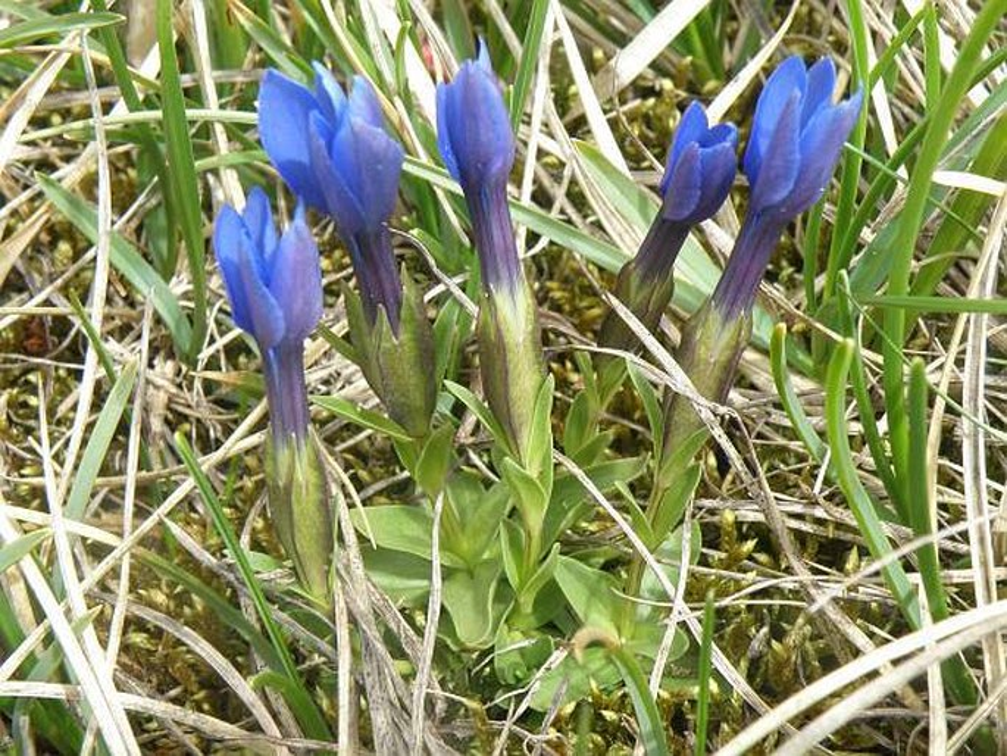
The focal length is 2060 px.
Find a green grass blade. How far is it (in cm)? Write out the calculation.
Location: (925, 528)
Edges: (913, 361), (954, 702)
Apparent size = sqrt((954 - 913)^2 + (702 - 361)^2) = 343 px
Physical size: about 3.0 cm
Depth = focal length * physical size / apparent size = 2060 * 3.0 / 343 = 18.0 cm
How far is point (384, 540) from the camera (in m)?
0.197
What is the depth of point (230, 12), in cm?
23.7
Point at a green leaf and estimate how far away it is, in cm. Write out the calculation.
Location: (124, 261)
Edges: (41, 175), (191, 340)
Apparent size = sqrt((191 - 41)^2 + (340 - 175)^2) = 223 px
Physical size: about 2.4 cm
Depth = focal length * physical size / apparent size = 2060 * 2.4 / 223 = 22.2 cm
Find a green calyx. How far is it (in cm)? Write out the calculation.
Location: (512, 362)
Edges: (507, 290), (518, 458)
Apparent size = sqrt((518 - 507)^2 + (458 - 290)^2) = 168 px
Physical size: about 1.5 cm
Depth = focal length * physical size / apparent size = 2060 * 1.5 / 168 = 18.4 cm
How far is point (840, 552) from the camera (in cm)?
21.0
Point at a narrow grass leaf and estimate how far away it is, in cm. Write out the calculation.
Location: (255, 593)
Edges: (178, 434), (322, 737)
Apparent size = sqrt((322 - 178)^2 + (737 - 434)^2) = 335 px
Physical size: about 3.0 cm
Depth = focal length * physical size / apparent size = 2060 * 3.0 / 335 = 18.4 cm
